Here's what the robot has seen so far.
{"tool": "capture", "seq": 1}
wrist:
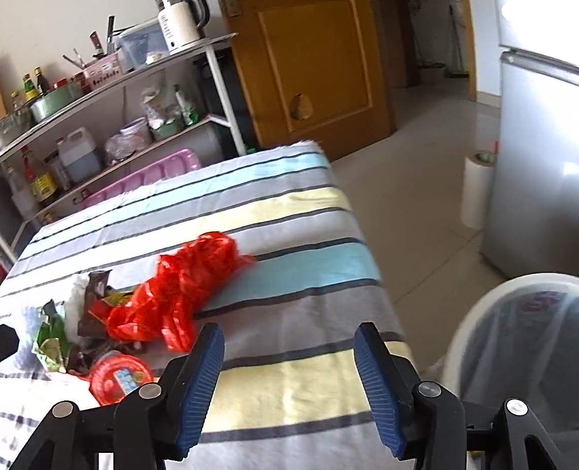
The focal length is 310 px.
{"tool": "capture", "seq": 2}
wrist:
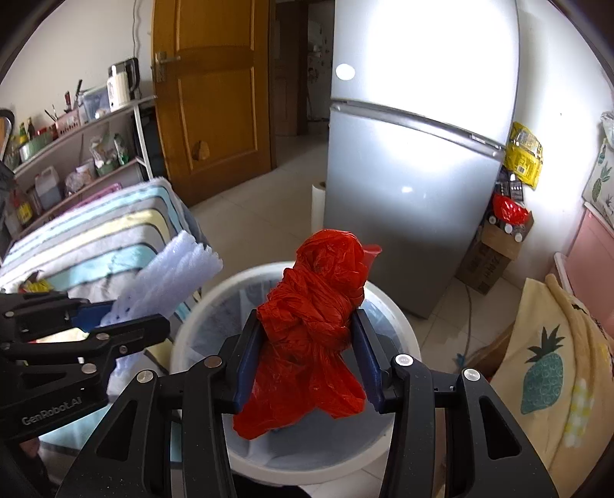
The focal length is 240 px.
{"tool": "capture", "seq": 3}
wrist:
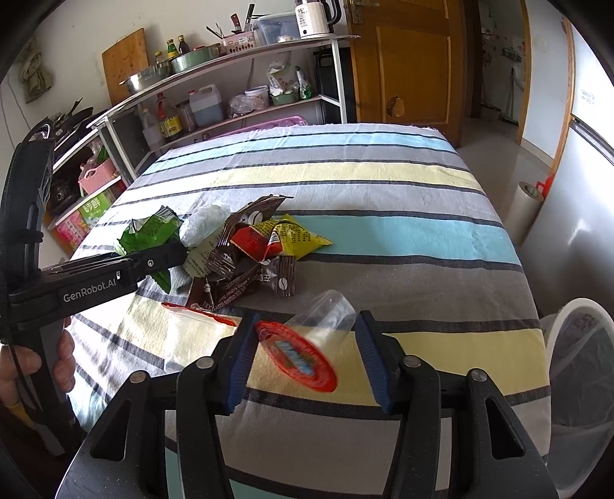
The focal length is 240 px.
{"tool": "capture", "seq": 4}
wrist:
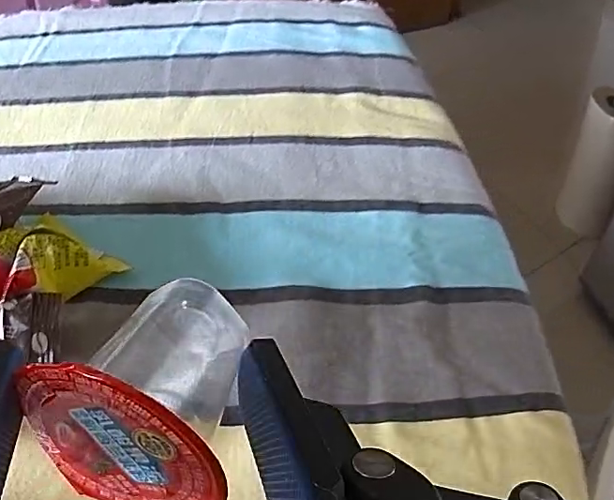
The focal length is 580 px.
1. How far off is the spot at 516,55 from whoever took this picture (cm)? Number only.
156.7
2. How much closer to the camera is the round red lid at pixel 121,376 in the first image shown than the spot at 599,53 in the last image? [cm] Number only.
151.0
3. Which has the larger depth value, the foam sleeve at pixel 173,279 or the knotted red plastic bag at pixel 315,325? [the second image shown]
foam sleeve
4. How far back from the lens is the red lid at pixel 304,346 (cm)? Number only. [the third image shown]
10.3
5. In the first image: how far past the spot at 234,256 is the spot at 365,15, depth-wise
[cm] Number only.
97.4
